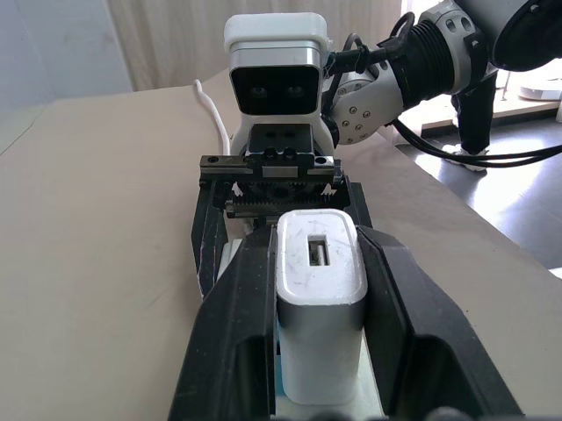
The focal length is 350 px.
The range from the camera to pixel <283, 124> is 18.4 cm.
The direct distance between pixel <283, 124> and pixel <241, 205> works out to 4.9 cm.
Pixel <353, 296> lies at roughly 7.8 cm from the camera.
